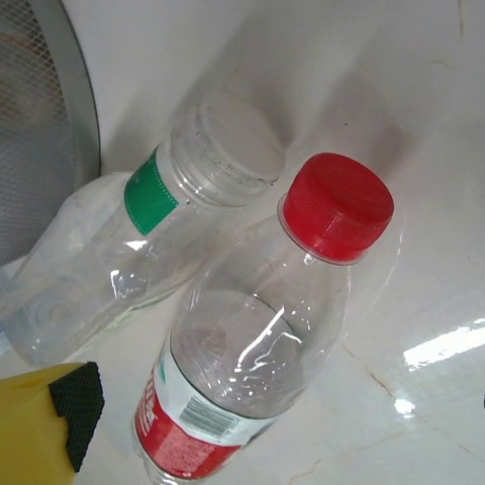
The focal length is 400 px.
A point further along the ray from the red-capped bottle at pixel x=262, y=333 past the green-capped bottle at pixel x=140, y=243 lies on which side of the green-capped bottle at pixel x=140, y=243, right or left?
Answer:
Left.
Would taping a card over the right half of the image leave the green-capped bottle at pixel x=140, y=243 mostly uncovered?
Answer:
Yes.
